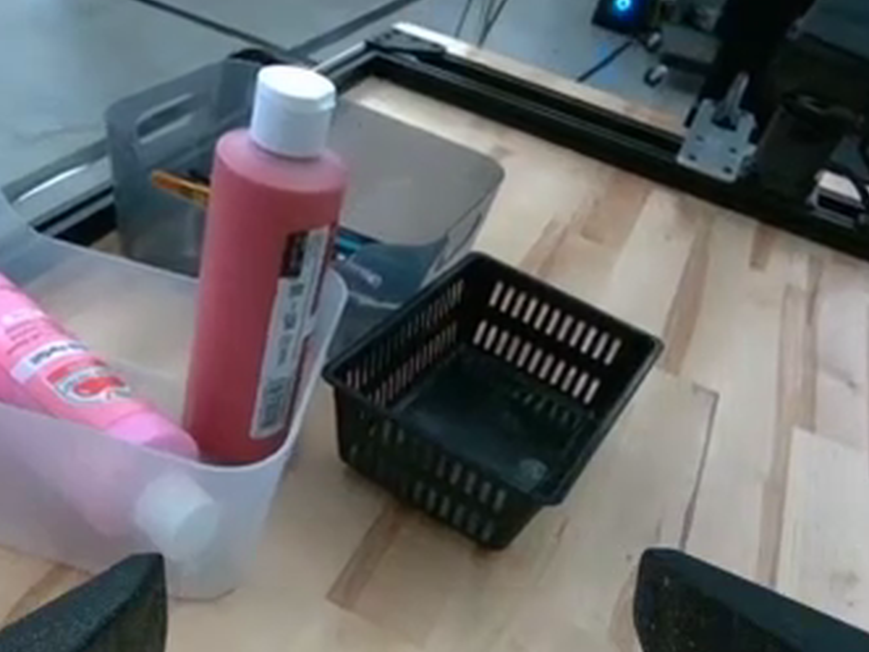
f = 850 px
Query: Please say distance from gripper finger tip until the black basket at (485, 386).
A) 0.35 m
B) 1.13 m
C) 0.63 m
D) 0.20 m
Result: A
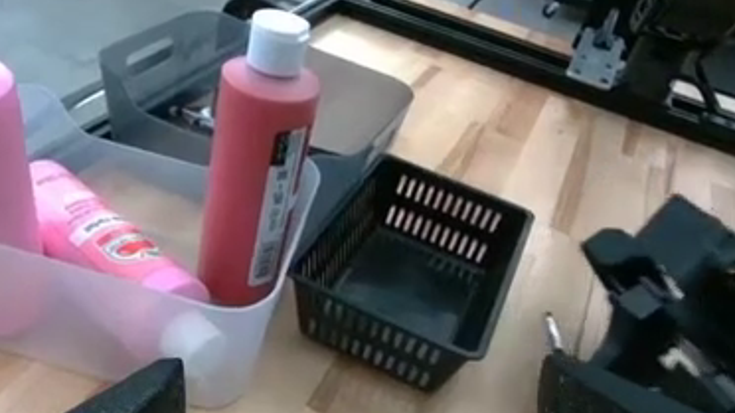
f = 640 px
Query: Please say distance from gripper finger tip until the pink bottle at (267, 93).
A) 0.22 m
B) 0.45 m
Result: A
